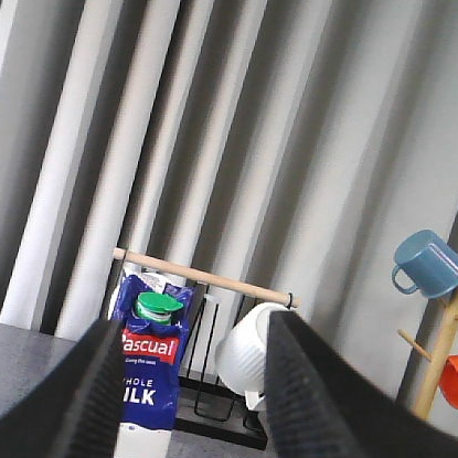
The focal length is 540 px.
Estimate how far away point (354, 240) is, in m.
0.872
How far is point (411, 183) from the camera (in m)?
0.870
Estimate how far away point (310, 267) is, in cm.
84.8
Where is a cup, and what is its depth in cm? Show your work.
Pixel: (436, 268)
Opposite edges: (398, 246), (452, 290)
Size in the image = sqrt((452 - 398)**2 + (290 - 246)**2) = 70 px
Real size ~ 9.4 cm
Distance = focal length * real size / size in the image = 540 * 9.4 / 70 = 72.5 cm
